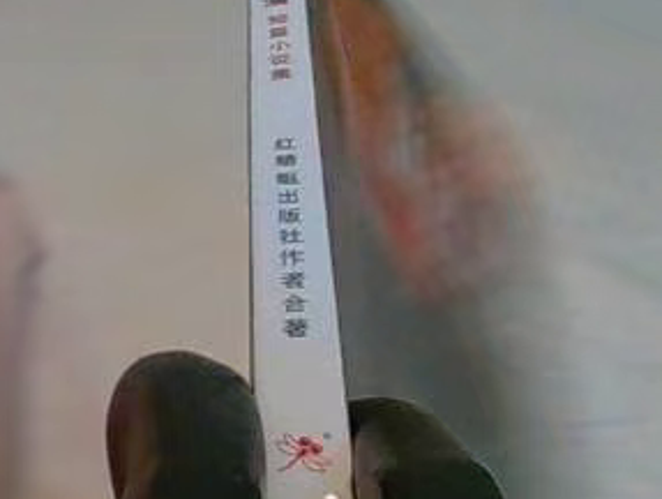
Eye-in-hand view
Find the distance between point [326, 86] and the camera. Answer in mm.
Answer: I'd say 146 millimeters.
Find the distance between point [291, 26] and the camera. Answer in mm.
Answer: I'd say 150 millimeters.
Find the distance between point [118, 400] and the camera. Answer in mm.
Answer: I'd say 93 millimeters.
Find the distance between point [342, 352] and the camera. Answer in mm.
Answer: I'd say 101 millimeters.
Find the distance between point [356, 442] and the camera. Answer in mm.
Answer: I'd say 90 millimeters.
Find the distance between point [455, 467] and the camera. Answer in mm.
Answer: I'd say 78 millimeters.
